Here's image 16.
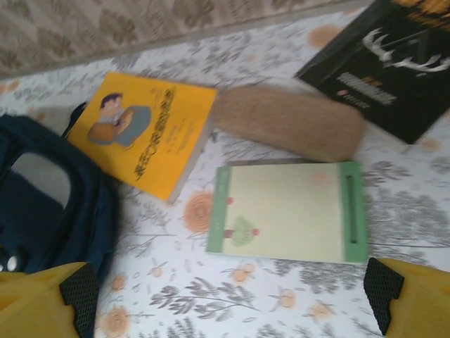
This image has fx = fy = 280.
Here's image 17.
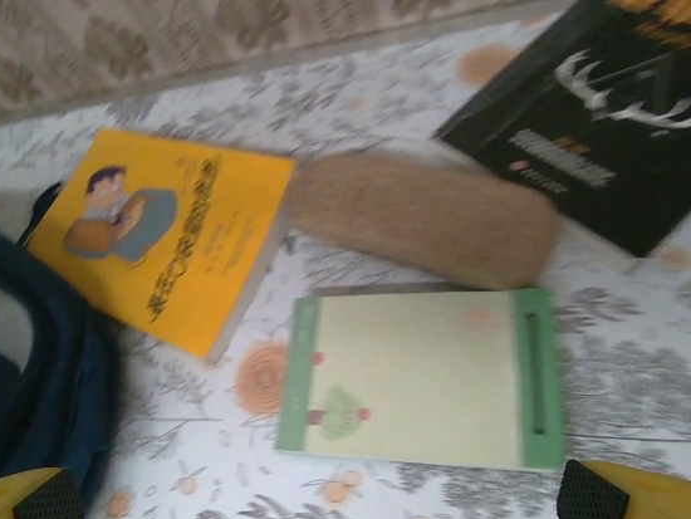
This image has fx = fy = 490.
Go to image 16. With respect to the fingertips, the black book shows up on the right side of the frame.
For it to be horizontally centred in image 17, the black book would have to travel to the left.
